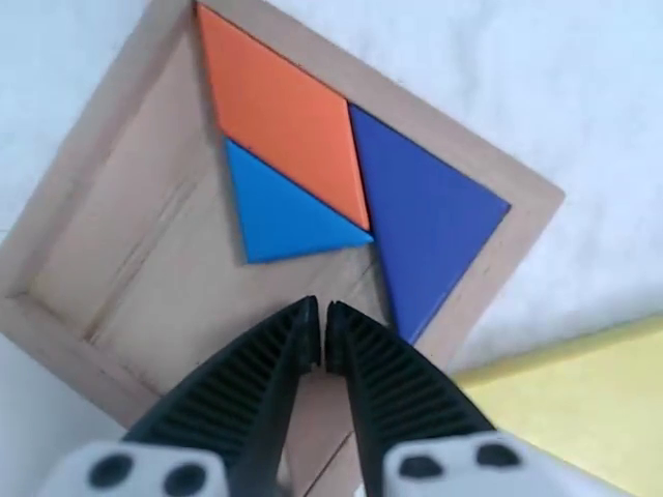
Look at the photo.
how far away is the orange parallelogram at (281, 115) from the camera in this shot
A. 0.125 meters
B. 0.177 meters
A
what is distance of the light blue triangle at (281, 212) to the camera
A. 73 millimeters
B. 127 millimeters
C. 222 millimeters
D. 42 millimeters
B
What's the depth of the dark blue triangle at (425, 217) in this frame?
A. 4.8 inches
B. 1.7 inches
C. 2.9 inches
A
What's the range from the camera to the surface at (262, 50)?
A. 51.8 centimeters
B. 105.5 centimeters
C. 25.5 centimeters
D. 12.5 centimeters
D
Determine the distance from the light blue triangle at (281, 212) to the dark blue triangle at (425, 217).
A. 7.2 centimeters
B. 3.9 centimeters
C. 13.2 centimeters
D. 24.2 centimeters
B
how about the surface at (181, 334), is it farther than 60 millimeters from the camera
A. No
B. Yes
B
